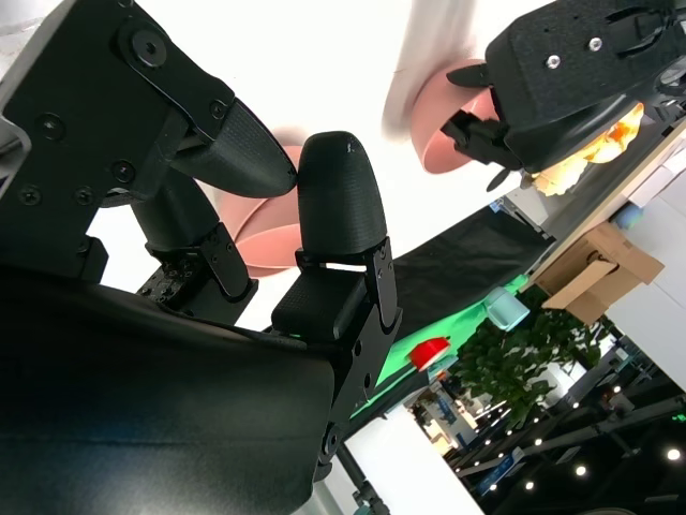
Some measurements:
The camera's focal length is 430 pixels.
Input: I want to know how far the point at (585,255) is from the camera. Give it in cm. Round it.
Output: 192 cm, roughly.
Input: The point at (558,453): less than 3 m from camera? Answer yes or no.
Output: no
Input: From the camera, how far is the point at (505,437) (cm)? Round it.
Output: Around 510 cm.
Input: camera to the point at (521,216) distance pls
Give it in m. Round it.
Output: 1.13 m.
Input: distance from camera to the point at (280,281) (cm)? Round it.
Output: Maybe 50 cm.
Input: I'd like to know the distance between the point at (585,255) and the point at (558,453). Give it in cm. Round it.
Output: 393 cm
